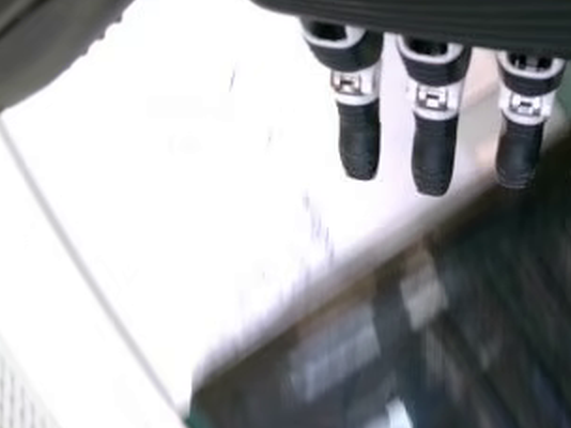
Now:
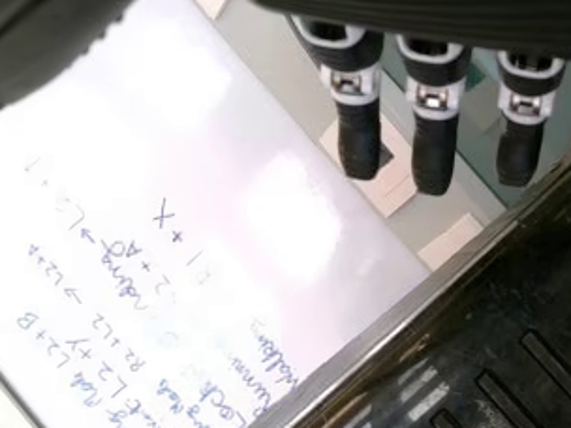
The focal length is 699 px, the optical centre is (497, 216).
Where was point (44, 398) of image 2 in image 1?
[92, 242]
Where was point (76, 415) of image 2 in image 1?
[121, 262]
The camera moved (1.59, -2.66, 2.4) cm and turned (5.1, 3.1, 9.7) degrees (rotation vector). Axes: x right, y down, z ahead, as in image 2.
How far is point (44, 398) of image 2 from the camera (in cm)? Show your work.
Same point in image 1: (92, 242)
Lens distortion: too large to triangulate
Depth ≈ 63.6 cm
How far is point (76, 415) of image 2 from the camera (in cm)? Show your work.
Same point in image 1: (121, 262)
Lens distortion: too large to triangulate
Depth ≈ 64.1 cm
